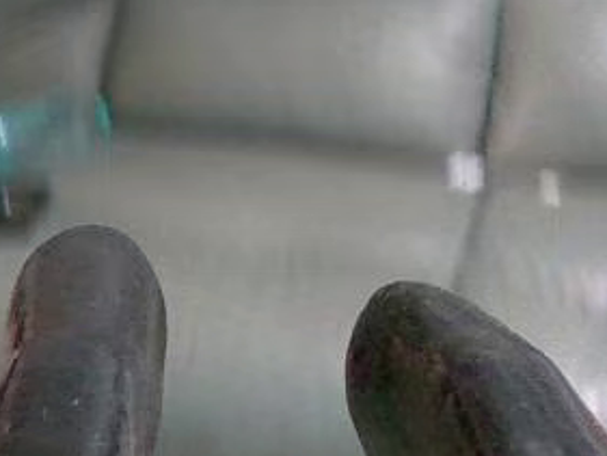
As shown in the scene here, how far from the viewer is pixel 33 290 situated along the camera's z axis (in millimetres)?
83

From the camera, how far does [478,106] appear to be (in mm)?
1054

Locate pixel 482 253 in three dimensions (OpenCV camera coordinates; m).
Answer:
(0.168, 0.025, 0.858)

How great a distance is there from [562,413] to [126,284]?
0.041 metres

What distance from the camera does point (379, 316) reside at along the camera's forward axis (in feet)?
0.317

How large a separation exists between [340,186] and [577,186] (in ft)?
0.872

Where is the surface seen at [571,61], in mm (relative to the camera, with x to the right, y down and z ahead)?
(295, -184, 1020)

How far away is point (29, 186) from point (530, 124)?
0.562m

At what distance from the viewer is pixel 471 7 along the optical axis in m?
1.067

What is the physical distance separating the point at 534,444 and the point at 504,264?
2.584 feet

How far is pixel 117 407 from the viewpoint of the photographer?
65mm

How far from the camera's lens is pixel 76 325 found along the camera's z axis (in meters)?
0.074

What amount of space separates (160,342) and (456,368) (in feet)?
0.096

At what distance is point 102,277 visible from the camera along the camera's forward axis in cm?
8.3

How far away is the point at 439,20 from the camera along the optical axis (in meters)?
1.065

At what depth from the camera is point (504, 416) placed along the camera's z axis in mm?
69

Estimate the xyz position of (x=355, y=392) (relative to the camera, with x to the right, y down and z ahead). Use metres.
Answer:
(0.006, 0.020, 0.105)
